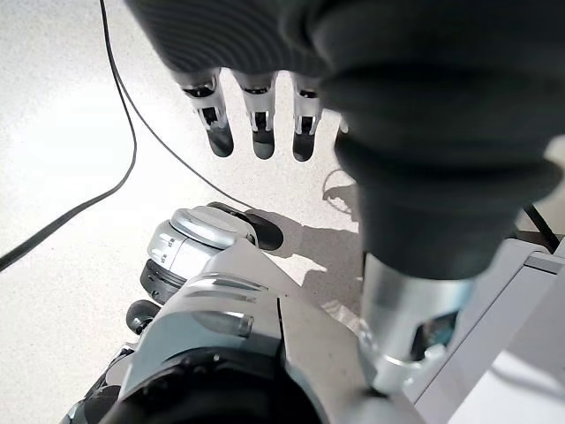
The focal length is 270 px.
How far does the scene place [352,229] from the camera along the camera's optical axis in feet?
2.429

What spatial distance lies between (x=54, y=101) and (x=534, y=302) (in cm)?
104.9

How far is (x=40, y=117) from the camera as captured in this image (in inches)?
22.69

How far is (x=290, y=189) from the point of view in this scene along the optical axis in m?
0.703

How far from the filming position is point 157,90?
602 millimetres

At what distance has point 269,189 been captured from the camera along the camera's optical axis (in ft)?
2.277

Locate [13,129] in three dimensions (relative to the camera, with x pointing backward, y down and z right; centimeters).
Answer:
(-57.1, -21.7, -55.1)

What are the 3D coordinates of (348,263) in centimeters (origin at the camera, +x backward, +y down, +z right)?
(-74.8, 8.3, 19.5)

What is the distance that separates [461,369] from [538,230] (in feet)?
1.832

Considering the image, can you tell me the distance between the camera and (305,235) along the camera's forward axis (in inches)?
28.46

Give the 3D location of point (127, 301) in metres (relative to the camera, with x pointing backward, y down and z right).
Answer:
(-0.643, 0.160, -0.354)

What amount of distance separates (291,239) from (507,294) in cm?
48.4

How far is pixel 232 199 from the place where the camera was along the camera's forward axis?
680 mm

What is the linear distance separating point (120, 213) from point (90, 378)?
397 millimetres

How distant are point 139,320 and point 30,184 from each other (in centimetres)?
37.1

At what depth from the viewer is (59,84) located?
1.886 feet

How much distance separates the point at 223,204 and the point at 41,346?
521 mm

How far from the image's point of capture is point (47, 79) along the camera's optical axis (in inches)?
22.46
